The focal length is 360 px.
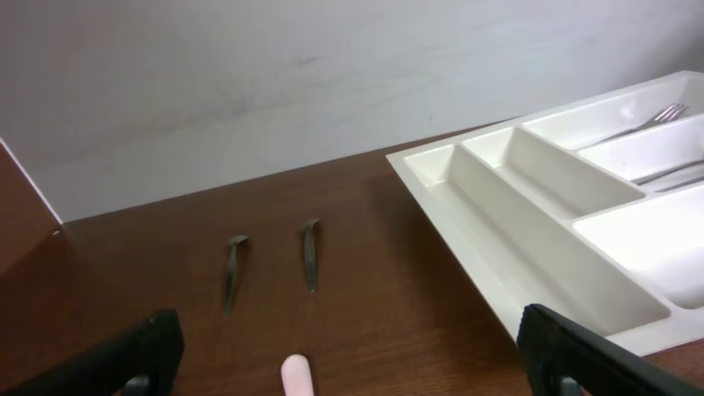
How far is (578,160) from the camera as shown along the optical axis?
0.359 meters

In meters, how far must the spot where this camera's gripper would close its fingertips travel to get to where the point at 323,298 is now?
0.258

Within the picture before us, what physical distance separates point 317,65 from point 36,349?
501mm

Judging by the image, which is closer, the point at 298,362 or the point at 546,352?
the point at 546,352

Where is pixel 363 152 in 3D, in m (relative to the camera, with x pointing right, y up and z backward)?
(0.017, 0.083, -0.637)

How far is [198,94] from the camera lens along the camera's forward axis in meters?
0.576

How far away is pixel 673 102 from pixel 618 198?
274 millimetres

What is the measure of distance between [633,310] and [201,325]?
35.6 centimetres

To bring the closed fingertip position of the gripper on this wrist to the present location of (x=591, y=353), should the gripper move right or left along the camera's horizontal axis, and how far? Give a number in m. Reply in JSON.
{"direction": "right", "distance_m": 0.047}

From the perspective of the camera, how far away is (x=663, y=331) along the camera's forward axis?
196 millimetres

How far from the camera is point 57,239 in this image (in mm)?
610

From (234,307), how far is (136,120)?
40.8 centimetres

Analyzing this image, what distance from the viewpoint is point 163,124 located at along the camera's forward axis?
59.5 cm

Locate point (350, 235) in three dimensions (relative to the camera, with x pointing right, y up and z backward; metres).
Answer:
(-0.004, -0.044, -0.424)

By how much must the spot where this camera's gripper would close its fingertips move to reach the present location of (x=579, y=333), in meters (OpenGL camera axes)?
(0.048, 0.005, 0.021)

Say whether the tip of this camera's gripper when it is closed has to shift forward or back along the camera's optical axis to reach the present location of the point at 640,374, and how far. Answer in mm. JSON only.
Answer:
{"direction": "back", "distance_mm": 36}

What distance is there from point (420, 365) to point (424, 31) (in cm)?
48.2

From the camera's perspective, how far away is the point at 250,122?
603mm

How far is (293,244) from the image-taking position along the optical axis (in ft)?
1.425

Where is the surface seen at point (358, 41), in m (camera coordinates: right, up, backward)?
(0.007, 0.245, -0.552)

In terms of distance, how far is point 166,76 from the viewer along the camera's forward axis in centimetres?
56.1

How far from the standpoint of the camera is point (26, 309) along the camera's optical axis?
1.449ft

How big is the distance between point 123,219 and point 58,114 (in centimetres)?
19.5

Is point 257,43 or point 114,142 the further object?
point 114,142

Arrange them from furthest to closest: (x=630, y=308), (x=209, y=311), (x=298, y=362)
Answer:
(x=209, y=311) → (x=298, y=362) → (x=630, y=308)

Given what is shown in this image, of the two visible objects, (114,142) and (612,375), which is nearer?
(612,375)

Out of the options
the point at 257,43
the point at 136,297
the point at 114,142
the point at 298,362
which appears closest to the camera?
the point at 298,362
